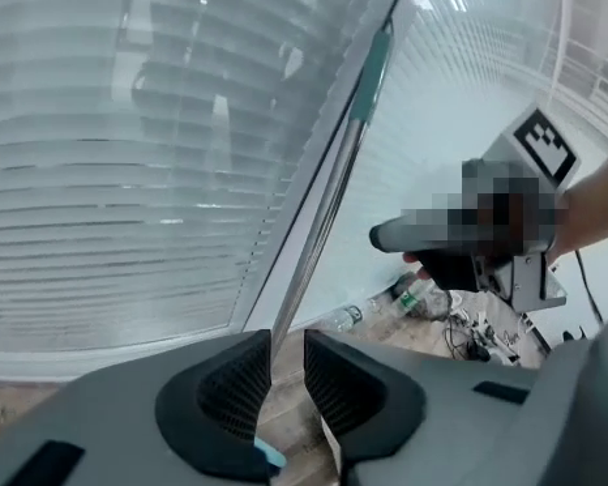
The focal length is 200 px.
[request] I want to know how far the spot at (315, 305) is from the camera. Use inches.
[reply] 26.6 in
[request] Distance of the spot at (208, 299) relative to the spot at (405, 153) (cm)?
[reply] 46.5 cm
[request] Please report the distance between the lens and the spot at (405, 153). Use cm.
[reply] 32.4 cm
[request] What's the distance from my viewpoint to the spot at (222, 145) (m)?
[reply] 0.171 m
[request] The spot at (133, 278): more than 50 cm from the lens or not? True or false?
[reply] False
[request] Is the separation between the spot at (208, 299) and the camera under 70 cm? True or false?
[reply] True
